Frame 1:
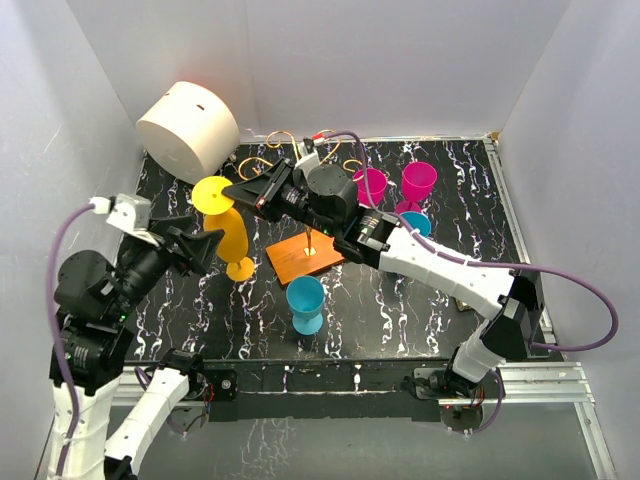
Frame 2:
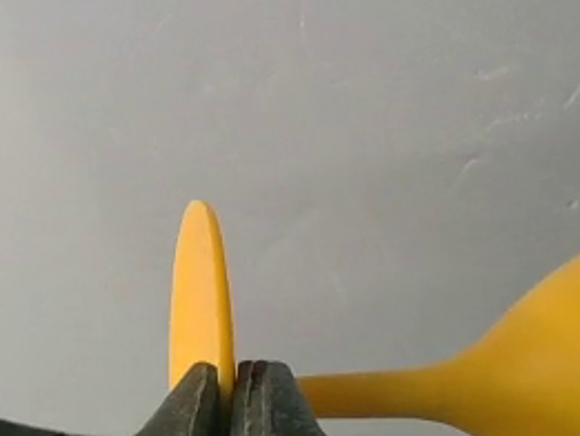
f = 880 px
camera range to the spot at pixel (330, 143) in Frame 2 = 58.2 cm.
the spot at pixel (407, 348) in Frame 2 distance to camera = 63.0 cm.
